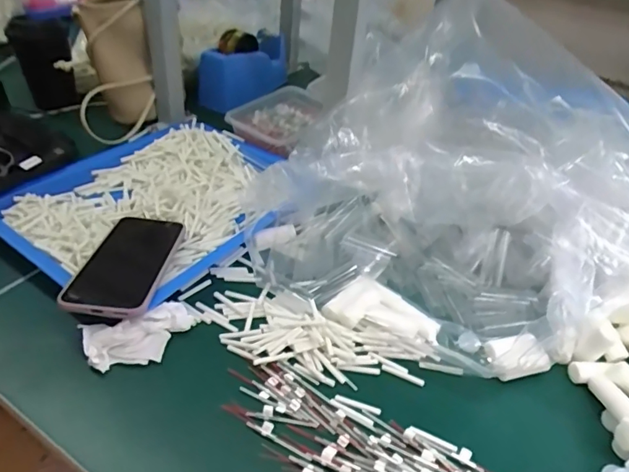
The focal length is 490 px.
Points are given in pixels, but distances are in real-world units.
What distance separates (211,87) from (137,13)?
0.18 metres

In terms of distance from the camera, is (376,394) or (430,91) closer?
(376,394)

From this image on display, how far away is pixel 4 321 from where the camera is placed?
17.82 inches

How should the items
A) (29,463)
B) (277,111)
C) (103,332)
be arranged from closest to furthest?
1. (103,332)
2. (277,111)
3. (29,463)

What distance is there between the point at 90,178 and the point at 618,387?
596 mm

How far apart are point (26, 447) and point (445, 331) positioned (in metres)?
1.00

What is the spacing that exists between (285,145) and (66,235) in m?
0.28

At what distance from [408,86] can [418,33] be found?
6.2cm

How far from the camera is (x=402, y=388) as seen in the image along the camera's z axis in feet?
1.43

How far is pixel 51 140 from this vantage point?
57.4cm

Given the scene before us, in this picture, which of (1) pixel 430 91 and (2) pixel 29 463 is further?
(2) pixel 29 463

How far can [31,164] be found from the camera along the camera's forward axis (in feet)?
1.78

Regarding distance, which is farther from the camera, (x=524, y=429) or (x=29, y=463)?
(x=29, y=463)

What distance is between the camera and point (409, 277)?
530mm

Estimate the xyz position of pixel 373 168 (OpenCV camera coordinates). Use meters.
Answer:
(0.058, -0.067, 0.487)

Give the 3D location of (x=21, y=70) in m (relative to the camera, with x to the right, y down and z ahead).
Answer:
(-0.420, -0.237, 0.701)

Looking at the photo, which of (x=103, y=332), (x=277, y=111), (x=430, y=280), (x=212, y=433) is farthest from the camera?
(x=277, y=111)

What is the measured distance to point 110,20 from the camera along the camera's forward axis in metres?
0.57

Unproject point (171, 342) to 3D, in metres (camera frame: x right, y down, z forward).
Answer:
(-0.129, 0.096, 0.441)

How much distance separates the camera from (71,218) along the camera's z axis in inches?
20.25

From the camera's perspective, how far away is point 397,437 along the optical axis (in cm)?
39.7

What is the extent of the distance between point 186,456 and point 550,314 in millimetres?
320

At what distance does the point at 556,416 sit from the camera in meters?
0.43
